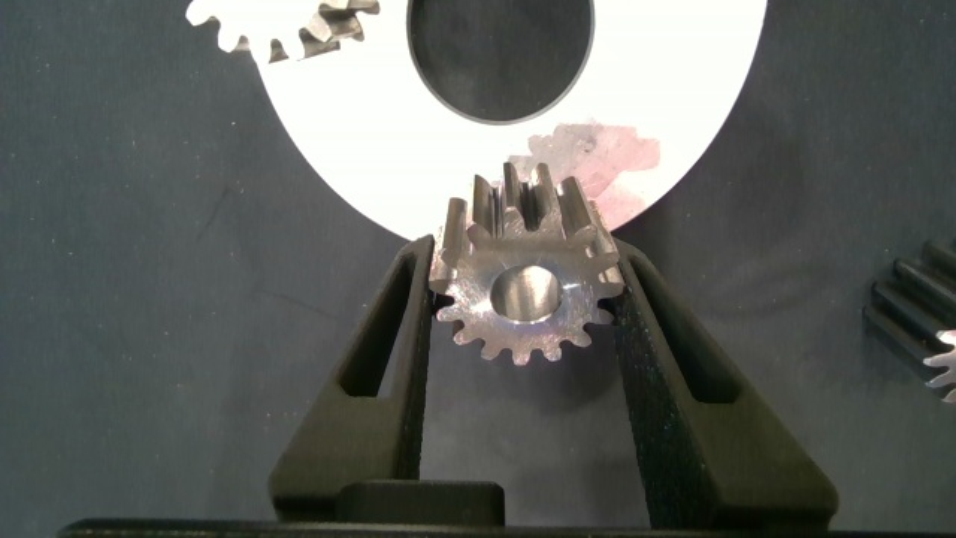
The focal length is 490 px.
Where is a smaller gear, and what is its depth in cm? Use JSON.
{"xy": [523, 292], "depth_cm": 11.0}
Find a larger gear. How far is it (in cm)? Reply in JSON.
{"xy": [926, 322], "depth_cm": 15.2}
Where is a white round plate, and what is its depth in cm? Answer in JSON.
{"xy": [344, 135], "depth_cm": 14.6}
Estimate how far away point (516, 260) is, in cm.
9.9
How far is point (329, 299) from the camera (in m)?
0.18
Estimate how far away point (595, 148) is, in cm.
14.4
